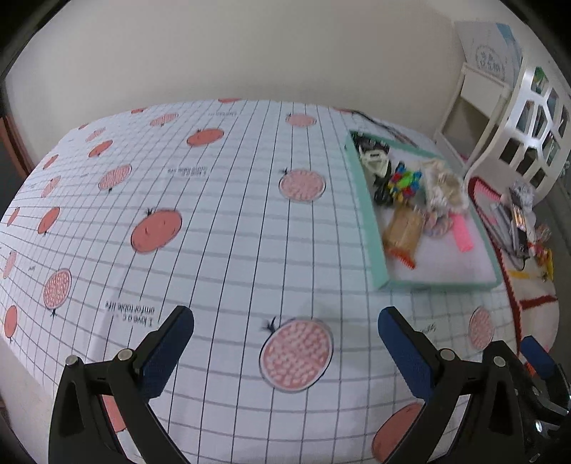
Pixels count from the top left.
Range to the spot at pixel [183, 92] in cm?
Answer:
Estimated at 49.5 cm.
How much farther from the camera is the spot at pixel [239, 246] than the spot at pixel [236, 418] in cm?
Answer:
It's 9.2 cm deeper.
How far into the scene is the spot at pixel [204, 186], counting from the camera in cm?
Answer:
About 27.8 cm from the camera.
Could you estimate how far the spot at pixel [186, 140] is from the camera in cm?
Answer:
It's roughly 34.3 cm from the lens.
